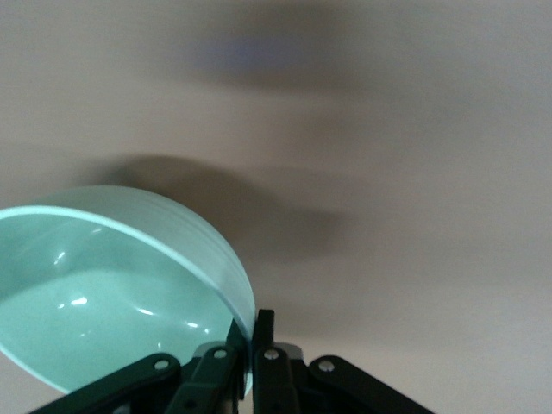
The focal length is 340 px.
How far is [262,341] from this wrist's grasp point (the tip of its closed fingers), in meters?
0.04

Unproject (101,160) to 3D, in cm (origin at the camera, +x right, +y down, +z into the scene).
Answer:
(-9.5, -2.5, 17.8)

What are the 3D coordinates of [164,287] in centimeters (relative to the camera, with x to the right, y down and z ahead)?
(-6.7, 4.7, 19.6)

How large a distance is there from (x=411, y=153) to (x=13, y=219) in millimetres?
185

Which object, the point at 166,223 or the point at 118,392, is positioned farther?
the point at 166,223

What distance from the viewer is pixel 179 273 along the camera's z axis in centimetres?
19.3

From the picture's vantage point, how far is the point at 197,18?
14.0 centimetres

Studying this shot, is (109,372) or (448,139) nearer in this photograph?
(448,139)

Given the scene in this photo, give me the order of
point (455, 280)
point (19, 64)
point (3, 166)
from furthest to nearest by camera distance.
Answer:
point (455, 280) → point (3, 166) → point (19, 64)

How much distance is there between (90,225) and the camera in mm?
175

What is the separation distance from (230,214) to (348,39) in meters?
0.11

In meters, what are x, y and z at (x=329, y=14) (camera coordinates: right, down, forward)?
(0.021, -0.080, 0.137)

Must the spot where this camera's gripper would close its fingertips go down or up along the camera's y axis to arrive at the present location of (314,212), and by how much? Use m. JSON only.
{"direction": "up", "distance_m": 0.057}

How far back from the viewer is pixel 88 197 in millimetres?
123

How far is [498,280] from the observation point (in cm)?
20.8

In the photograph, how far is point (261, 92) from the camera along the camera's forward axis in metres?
0.15

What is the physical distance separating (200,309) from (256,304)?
47mm

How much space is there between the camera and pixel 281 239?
0.20 metres

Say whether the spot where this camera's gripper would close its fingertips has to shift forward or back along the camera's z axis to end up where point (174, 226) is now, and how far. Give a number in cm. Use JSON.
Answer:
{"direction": "back", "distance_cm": 3.8}

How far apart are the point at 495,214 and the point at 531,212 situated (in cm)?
1.9

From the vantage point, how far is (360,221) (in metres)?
0.19

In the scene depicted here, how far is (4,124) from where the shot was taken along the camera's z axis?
0.17 meters

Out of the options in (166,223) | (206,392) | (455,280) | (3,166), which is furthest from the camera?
(455,280)

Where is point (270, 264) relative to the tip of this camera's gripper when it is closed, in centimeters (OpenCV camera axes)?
(0.6, -2.5, 4.6)

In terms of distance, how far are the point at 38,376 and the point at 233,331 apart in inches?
4.45

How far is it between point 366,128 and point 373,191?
3.5 cm
